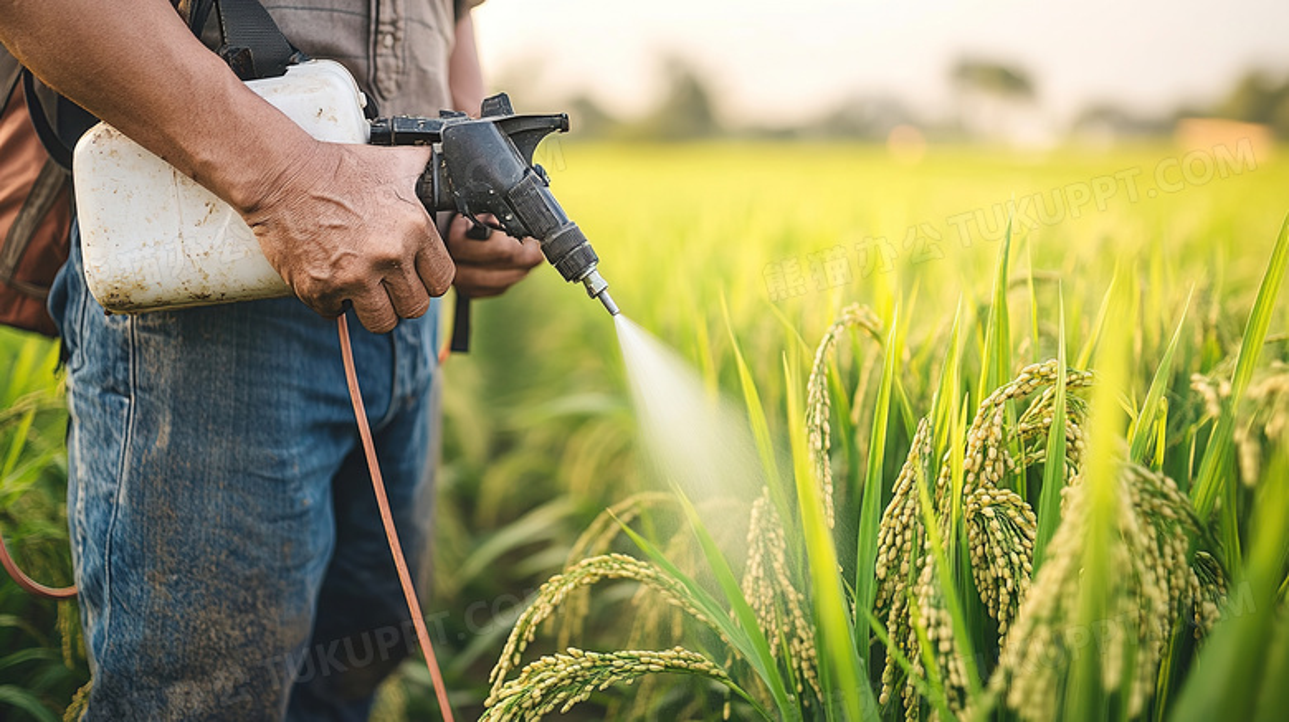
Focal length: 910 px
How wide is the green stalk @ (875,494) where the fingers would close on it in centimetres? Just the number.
1.0
